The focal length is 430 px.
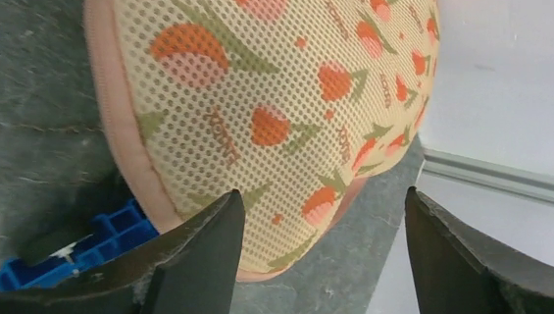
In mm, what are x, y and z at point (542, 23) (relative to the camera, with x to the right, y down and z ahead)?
(218, -110, 322)

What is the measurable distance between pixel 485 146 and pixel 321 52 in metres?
0.415

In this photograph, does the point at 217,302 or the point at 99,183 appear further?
the point at 99,183

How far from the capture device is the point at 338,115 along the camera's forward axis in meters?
0.207

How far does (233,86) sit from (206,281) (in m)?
0.084

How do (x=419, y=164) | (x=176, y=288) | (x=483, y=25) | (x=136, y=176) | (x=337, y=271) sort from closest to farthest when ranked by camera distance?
(x=176, y=288)
(x=136, y=176)
(x=483, y=25)
(x=337, y=271)
(x=419, y=164)

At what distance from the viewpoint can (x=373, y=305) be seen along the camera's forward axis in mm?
534

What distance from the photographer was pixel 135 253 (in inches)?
3.73

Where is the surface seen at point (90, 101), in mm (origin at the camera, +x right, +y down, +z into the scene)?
(-76, -23, 184)

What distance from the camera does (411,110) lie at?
0.288 metres

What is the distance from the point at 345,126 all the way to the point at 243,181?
0.219 ft

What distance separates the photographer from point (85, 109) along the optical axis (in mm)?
183

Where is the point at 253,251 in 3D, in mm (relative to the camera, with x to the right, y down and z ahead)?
(-9, 41, 185)

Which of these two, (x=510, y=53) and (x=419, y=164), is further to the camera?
(x=419, y=164)

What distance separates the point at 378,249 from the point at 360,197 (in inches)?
4.53

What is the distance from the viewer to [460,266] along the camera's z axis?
0.275 ft

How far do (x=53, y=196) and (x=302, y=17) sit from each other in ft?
0.423

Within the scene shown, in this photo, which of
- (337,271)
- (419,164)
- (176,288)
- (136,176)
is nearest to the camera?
(176,288)

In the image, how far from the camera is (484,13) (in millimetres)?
343

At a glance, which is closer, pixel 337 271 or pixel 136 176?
pixel 136 176

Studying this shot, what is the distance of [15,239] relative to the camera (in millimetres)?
174

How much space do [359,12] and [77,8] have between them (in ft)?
0.459

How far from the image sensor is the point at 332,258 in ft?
1.341
